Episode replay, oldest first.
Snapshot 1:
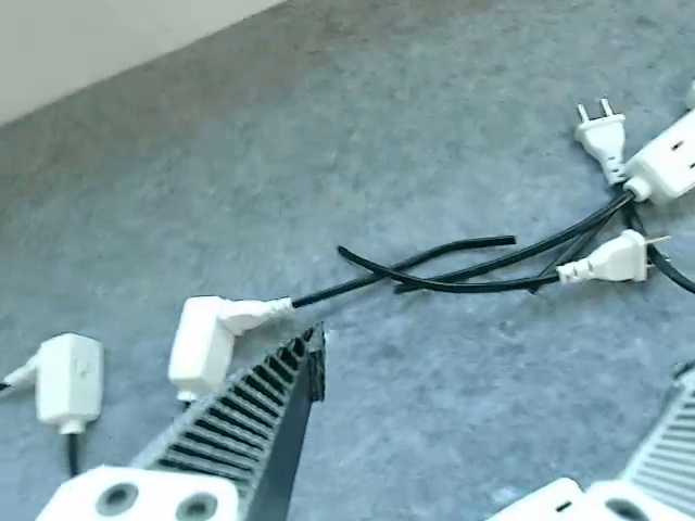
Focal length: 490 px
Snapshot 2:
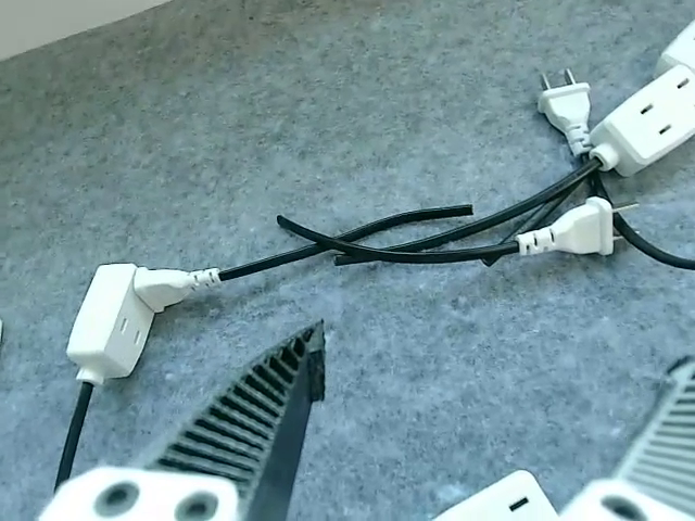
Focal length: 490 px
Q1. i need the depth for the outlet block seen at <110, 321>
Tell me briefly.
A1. 21.5 cm from the camera.

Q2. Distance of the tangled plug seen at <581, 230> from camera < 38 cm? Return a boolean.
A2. True

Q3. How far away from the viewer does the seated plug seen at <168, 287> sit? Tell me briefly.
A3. About 22.5 cm.

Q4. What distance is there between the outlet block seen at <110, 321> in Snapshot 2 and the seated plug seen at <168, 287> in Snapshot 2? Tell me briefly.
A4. 2.8 cm or so.

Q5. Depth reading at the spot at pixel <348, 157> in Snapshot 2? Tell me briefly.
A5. Somewhere near 24.5 cm.

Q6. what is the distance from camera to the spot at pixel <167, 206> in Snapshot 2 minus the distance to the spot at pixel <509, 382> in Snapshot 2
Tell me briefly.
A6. Around 6.8 cm, I think.

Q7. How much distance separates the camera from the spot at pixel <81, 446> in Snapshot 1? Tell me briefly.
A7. Around 28.7 cm.

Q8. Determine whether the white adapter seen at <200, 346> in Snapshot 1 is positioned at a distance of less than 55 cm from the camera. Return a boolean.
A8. True

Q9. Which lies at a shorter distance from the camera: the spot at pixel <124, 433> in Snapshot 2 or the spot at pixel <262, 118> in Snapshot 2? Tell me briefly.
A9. The spot at pixel <124, 433> in Snapshot 2, I think.

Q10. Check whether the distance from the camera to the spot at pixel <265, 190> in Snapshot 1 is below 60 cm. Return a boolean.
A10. True

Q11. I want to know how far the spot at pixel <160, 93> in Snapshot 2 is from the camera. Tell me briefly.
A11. Maybe 28.9 cm.

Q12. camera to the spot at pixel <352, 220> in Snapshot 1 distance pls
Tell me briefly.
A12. 29.9 cm, roughly.

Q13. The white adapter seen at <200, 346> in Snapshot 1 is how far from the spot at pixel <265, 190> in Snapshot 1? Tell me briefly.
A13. ~11.8 cm

